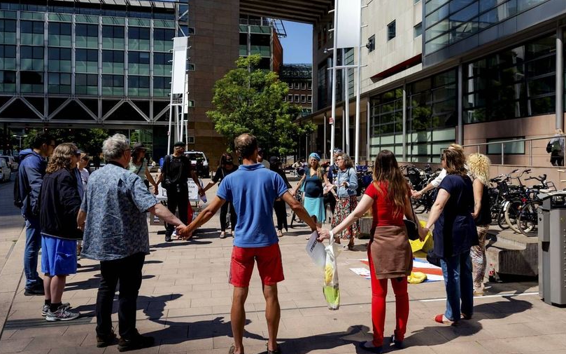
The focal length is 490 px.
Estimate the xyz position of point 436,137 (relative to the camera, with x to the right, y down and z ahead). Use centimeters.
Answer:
(714, -182, 2235)

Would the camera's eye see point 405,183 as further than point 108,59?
No

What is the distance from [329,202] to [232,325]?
8351 mm

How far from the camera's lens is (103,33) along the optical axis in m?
60.1

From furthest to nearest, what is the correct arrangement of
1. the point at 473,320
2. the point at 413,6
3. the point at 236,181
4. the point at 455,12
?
the point at 413,6
the point at 455,12
the point at 473,320
the point at 236,181

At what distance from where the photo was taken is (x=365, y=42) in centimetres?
3230

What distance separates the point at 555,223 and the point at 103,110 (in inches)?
2420

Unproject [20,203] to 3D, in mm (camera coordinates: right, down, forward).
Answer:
(-3118, 314, 5962)

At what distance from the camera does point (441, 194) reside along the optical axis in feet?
15.2

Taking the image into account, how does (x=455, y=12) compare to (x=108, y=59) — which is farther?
(x=108, y=59)

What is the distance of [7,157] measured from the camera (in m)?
37.1

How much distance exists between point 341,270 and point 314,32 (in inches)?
1748

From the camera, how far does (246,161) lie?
4.00 m

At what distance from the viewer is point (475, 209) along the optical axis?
5298mm

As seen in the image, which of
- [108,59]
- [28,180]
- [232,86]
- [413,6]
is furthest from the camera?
[108,59]

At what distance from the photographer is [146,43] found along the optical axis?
200ft

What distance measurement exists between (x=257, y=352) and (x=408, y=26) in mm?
24394

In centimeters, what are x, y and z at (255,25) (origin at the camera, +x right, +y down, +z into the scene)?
(-331, -1843, 5940)

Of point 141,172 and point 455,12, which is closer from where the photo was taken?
point 141,172

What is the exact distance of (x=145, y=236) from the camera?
426 centimetres

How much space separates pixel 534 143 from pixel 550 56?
117 inches

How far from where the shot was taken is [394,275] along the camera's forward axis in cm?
404

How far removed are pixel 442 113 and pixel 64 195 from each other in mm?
19596
